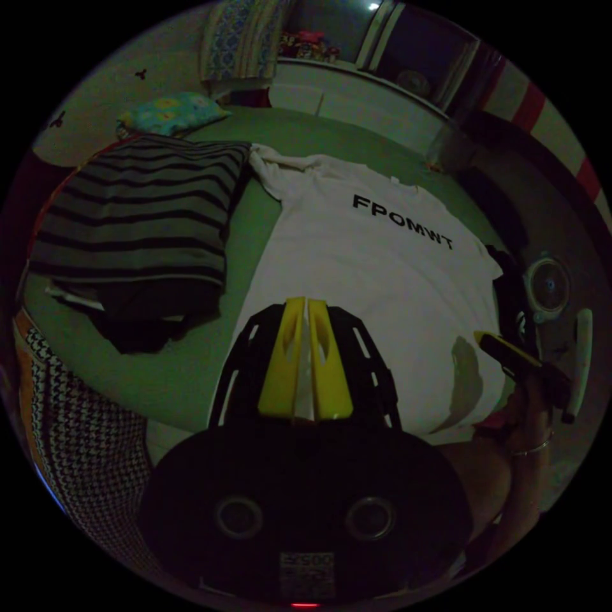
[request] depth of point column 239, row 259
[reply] 39.2 cm
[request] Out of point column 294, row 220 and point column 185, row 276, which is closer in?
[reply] Point column 185, row 276
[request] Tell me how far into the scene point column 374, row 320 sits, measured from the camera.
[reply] 40.4 cm
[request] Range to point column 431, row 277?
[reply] 49.0 cm
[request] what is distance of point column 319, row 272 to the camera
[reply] 41.6 cm
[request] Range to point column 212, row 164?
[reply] 30.3 cm
